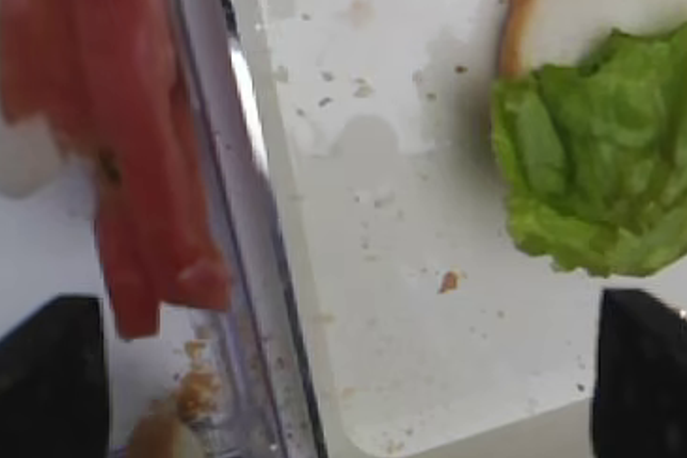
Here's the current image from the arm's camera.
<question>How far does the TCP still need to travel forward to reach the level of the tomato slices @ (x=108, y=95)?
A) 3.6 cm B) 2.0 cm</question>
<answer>A</answer>
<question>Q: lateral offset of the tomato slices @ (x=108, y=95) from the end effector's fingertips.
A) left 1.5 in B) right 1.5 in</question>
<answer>A</answer>
